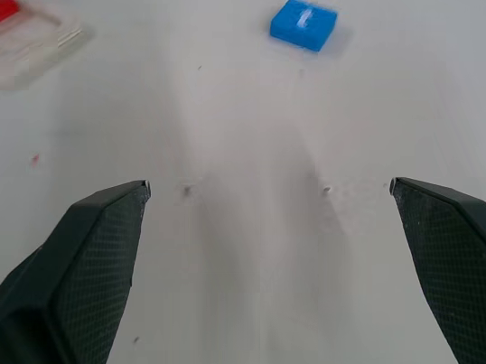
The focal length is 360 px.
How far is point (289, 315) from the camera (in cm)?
12.7
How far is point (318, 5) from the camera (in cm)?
23.3
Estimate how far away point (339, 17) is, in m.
0.226
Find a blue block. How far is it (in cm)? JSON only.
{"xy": [305, 24], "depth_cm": 20.6}
